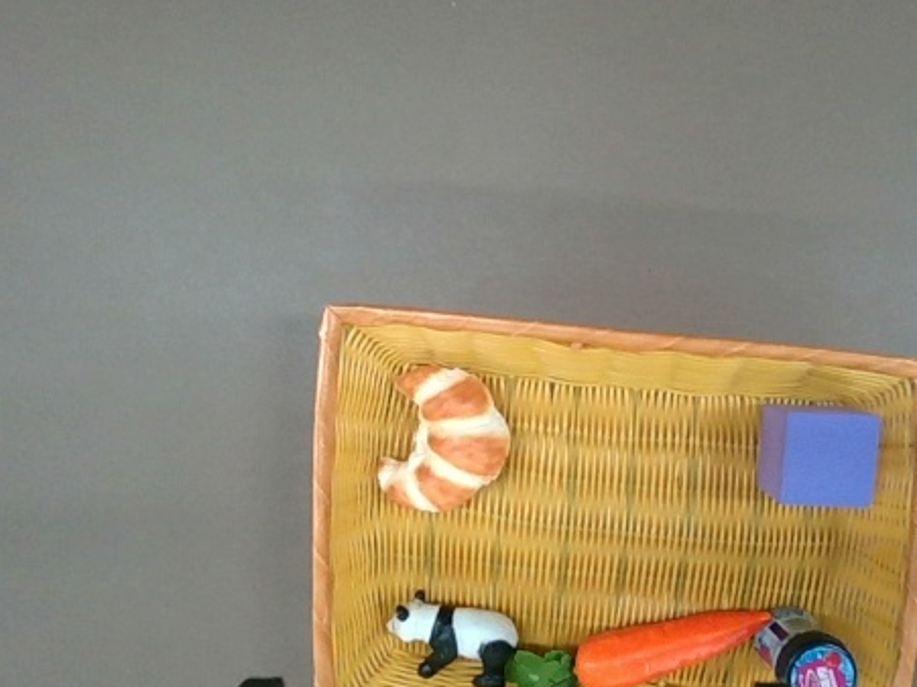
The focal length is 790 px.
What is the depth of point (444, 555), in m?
0.571
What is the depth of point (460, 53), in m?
0.542
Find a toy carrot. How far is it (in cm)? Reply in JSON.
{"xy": [627, 657], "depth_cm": 54.8}
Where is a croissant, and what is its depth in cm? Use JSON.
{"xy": [464, 438], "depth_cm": 51.2}
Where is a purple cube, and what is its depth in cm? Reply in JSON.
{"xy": [816, 448], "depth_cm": 50.2}
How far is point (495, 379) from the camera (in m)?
0.559
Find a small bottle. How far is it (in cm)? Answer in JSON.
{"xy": [812, 661], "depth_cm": 49.4}
